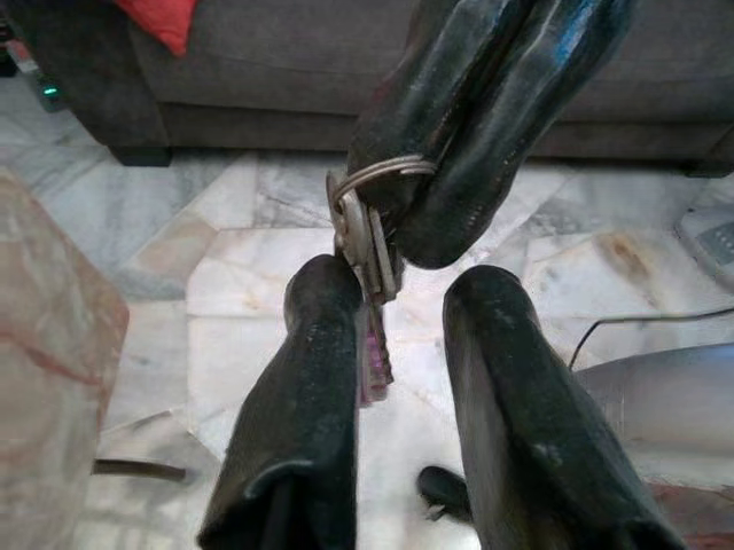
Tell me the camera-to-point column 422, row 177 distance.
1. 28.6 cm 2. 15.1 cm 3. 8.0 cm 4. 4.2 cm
3.
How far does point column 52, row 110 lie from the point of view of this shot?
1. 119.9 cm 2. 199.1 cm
1.
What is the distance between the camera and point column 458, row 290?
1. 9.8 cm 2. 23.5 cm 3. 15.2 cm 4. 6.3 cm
1.
